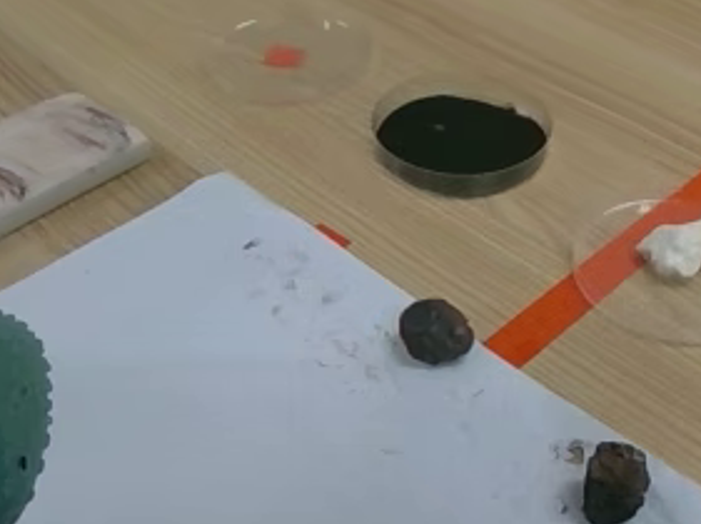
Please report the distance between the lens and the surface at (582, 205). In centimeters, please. 44.9
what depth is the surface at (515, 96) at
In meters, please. 0.516
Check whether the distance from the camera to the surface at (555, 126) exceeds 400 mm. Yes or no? Yes
